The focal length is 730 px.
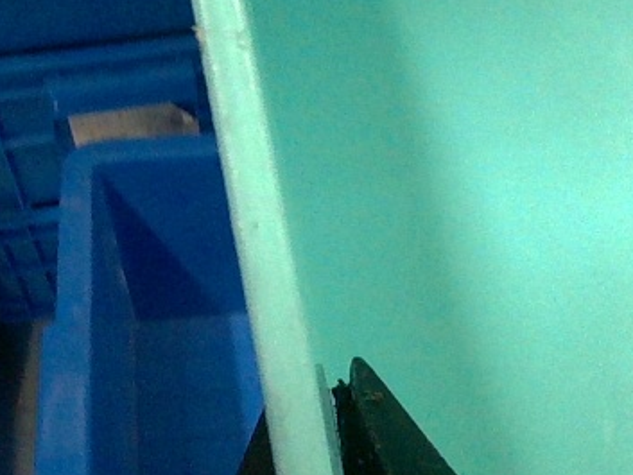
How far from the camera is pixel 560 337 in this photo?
15.6cm

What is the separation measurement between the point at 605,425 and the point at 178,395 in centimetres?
37.2

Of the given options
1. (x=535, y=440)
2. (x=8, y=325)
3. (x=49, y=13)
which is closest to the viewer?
(x=535, y=440)

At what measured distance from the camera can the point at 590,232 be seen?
0.161 metres

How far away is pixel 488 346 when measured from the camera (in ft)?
0.506

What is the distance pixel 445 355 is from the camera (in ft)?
0.501

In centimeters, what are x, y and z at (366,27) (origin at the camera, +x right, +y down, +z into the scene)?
(1.1, -5.0, 17.2)

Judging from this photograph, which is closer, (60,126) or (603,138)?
(603,138)

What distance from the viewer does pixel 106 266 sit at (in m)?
0.393

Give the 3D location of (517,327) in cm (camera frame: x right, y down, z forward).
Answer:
(4.1, 1.9, 15.6)

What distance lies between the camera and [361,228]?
0.511ft

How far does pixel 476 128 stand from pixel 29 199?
0.486 metres

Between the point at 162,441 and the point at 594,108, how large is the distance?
38.0 centimetres

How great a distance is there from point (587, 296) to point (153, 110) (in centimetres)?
41.4

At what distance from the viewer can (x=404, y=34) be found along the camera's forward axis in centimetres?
16.8

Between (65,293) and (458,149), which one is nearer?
(458,149)

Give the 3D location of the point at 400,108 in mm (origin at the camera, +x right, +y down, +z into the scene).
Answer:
(18, -28, 161)

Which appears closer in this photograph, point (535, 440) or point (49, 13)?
point (535, 440)

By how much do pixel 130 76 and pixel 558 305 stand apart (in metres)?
0.399

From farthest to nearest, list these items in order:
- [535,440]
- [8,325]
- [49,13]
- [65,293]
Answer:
[8,325], [49,13], [65,293], [535,440]

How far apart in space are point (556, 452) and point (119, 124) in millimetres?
438

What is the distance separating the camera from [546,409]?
0.502 feet

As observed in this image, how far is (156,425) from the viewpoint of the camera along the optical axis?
474mm
